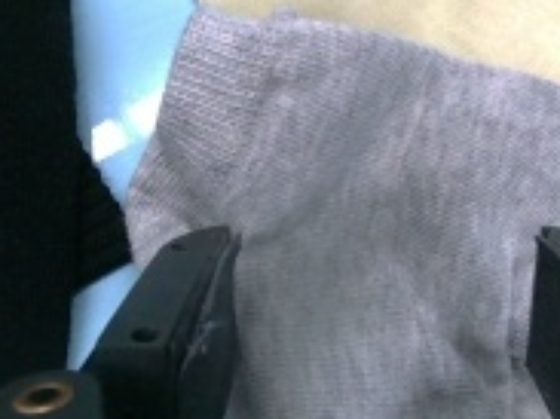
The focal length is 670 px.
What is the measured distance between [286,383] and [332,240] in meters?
0.025

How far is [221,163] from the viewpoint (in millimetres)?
100

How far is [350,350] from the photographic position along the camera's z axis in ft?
0.369

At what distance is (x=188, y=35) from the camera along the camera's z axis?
0.311ft

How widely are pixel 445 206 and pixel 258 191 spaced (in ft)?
0.117

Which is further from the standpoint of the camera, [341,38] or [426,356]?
[426,356]

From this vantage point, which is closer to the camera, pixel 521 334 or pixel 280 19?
pixel 280 19

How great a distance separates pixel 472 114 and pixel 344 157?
0.085 ft

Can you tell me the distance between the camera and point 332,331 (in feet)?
0.366

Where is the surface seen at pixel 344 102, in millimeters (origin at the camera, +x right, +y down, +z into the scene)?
(10, -16, 101)

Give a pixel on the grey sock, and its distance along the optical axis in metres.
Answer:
[408, 282], 0.119 metres

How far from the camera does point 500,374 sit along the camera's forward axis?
12.0 cm

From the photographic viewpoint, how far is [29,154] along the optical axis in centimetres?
11.6

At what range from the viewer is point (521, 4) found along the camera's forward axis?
0.438ft

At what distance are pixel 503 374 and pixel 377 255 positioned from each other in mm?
33

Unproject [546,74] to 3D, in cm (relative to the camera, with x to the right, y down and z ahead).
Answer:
(5.4, -2.7, 13.2)

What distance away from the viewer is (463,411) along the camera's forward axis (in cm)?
11.7
